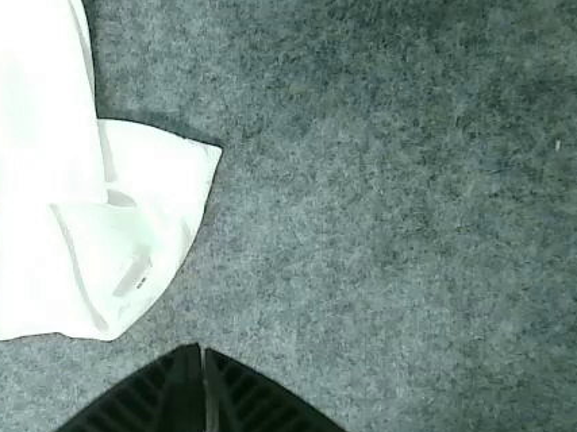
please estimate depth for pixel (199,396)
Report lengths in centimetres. 11.9 centimetres
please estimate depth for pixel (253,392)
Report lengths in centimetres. 11.7 centimetres
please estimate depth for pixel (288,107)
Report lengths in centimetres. 20.4 centimetres
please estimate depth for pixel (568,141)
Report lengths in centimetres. 21.2 centimetres
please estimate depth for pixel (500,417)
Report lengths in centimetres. 23.5 centimetres
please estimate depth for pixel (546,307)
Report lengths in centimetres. 22.6 centimetres
